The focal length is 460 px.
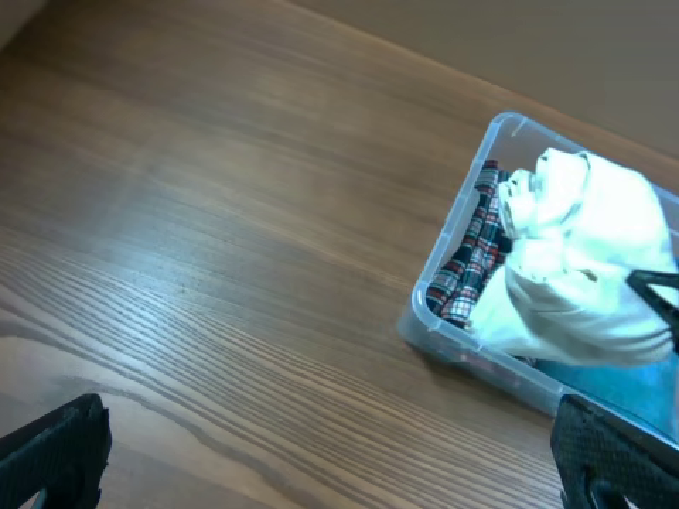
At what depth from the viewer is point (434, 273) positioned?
0.480 meters

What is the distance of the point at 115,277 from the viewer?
1.689ft

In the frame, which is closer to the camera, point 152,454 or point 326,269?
point 152,454

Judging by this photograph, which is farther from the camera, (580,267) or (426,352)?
(426,352)

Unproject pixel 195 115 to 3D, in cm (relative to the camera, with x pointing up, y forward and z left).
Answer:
(18.6, 61.0, 19.1)

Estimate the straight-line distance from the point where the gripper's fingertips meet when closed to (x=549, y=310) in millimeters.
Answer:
373

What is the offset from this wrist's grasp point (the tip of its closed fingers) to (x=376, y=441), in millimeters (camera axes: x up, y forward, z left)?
(-167, 397, -42)

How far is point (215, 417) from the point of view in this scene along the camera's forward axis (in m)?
0.476

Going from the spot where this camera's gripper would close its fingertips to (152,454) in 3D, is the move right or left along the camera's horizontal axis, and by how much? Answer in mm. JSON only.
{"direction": "left", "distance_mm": 186}

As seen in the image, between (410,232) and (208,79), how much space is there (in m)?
0.350

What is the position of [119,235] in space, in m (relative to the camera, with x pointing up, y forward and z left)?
(0.022, 0.534, 0.257)

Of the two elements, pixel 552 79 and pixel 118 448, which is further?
pixel 552 79

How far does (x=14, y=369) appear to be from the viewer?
465mm

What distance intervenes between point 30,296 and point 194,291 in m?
0.174

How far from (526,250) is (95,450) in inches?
16.12

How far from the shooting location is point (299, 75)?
659 mm

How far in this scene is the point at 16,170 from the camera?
1.789 feet

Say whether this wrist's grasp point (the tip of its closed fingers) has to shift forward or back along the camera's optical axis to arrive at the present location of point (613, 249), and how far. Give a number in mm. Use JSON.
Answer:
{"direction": "forward", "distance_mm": 304}

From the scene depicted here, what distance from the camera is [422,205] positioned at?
23.99 inches

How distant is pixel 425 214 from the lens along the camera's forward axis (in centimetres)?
60.4

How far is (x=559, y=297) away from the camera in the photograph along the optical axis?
1.320 feet

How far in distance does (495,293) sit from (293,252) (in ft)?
0.781

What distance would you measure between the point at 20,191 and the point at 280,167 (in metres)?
0.310

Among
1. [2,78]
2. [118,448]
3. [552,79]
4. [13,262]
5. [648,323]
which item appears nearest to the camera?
[648,323]

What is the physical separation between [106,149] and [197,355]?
0.290 metres

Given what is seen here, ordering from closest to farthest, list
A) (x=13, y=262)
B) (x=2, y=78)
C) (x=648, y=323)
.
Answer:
(x=648, y=323) < (x=13, y=262) < (x=2, y=78)

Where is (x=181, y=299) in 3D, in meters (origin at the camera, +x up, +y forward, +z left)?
(-0.050, 0.517, 0.178)
